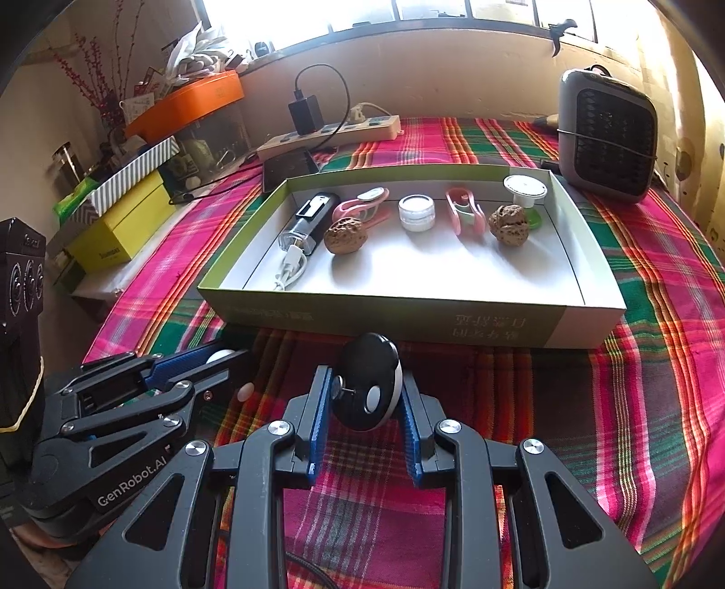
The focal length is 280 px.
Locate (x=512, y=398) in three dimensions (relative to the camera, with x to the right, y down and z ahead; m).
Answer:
(0.071, 0.044, 0.111)

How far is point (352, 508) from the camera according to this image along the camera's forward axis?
0.315ft

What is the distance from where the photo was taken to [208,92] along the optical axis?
0.35 meters

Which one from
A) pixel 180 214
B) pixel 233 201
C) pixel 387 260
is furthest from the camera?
pixel 180 214

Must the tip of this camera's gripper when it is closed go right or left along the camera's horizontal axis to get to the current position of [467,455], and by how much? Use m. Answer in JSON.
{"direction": "right", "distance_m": 0.028}

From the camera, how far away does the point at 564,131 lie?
17.4 cm

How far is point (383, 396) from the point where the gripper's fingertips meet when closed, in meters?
0.04

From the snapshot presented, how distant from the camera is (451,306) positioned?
0.11 meters

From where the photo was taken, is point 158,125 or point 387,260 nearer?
point 387,260

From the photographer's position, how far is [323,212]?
0.705 ft

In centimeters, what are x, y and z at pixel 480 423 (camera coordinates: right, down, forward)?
(5.4, 5.3, 10.8)

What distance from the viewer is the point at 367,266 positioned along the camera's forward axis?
0.618 ft

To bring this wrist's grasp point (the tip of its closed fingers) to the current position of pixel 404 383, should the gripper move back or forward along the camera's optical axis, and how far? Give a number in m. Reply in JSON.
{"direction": "back", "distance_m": 0.029}

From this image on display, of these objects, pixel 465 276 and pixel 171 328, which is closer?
pixel 465 276

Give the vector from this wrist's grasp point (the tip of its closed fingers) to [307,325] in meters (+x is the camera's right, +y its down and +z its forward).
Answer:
(-0.030, -0.024, 0.023)

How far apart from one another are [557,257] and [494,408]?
119 millimetres

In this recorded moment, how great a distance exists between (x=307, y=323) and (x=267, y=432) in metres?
0.08

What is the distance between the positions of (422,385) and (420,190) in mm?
165

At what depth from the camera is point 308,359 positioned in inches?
5.93

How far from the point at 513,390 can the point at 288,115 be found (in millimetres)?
644

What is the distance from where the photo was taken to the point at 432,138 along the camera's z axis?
1.145 feet

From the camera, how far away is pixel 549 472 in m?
0.05

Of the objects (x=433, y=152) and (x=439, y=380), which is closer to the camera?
(x=439, y=380)

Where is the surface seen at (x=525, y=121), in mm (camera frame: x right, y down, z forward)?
(331, -366, 396)

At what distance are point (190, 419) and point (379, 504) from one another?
0.08 metres

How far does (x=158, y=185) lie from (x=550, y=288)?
0.56m

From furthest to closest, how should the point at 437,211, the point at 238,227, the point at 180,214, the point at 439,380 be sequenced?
the point at 180,214, the point at 238,227, the point at 437,211, the point at 439,380
